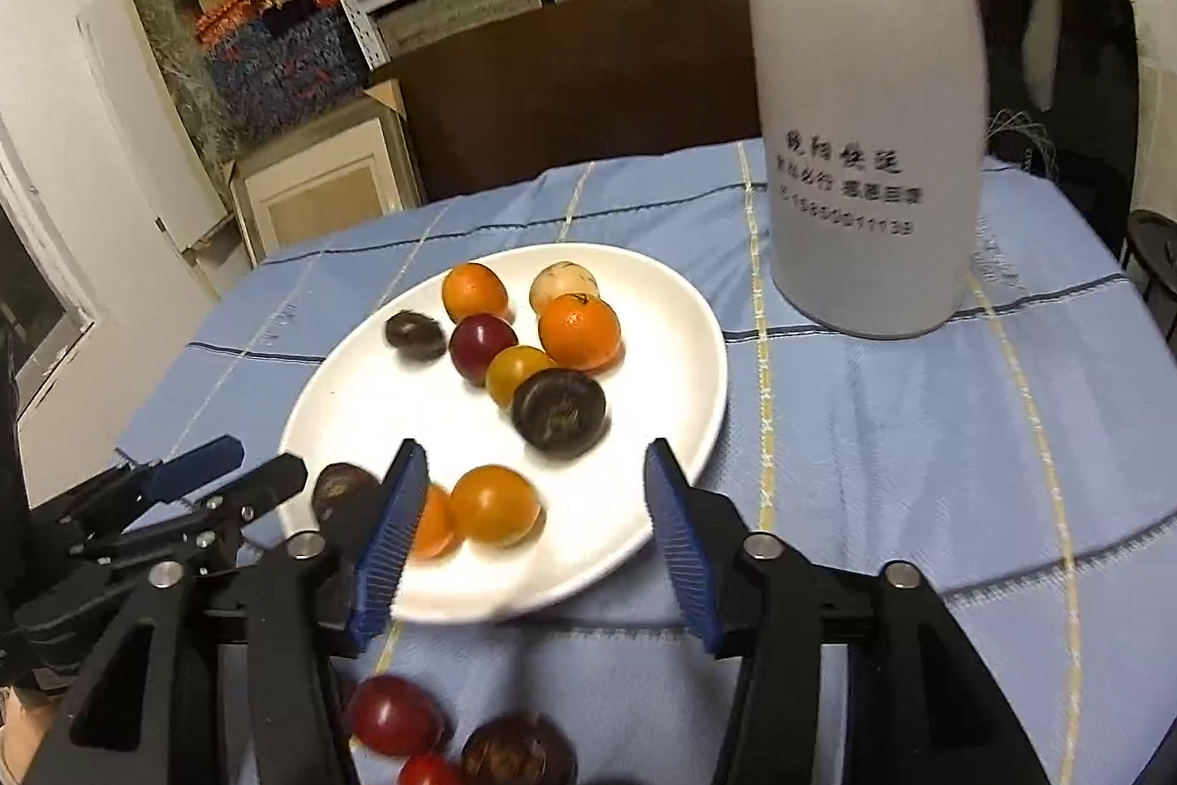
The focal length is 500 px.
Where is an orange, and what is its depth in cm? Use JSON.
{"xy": [576, 325], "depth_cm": 26.2}
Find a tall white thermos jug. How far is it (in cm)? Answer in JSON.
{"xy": [865, 21], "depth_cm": 14.7}
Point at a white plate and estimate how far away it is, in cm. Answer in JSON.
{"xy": [364, 398], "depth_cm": 32.0}
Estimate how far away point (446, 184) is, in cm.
113.7
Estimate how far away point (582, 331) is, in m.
0.261
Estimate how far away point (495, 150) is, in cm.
106.7
